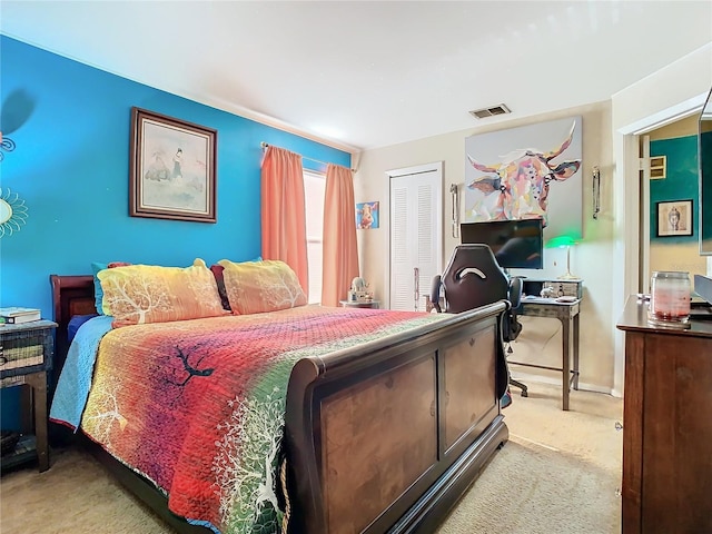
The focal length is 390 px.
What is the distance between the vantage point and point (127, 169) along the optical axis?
9.48 ft

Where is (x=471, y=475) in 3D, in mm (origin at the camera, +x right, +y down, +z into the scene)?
(574, 1040, 1960)

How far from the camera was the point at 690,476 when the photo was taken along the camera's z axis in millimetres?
1261

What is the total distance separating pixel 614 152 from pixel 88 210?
4125 millimetres

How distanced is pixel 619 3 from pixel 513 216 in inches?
78.0

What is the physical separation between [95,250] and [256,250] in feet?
4.53

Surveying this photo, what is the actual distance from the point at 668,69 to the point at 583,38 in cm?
92

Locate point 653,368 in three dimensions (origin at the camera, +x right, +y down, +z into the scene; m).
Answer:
(0.99, 0.34, 1.30)

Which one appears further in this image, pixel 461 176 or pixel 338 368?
pixel 461 176

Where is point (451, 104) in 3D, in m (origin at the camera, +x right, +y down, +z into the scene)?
(0.84, -1.43, 3.46)

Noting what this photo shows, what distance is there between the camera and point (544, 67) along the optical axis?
279 cm

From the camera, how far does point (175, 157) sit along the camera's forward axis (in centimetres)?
314

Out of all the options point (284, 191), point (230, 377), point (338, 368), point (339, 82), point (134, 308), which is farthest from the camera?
point (284, 191)

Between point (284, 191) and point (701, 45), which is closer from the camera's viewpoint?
point (701, 45)

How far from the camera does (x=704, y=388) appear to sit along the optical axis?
124 centimetres

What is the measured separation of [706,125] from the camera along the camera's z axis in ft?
6.37

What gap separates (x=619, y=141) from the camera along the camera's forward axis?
3285 mm

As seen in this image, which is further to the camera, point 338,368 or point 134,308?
point 134,308

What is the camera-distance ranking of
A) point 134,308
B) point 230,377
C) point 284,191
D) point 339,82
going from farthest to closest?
point 284,191
point 339,82
point 134,308
point 230,377

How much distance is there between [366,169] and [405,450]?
393 centimetres

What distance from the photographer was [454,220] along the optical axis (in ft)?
13.9

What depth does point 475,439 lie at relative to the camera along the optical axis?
214 centimetres

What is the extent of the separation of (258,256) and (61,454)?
6.84ft
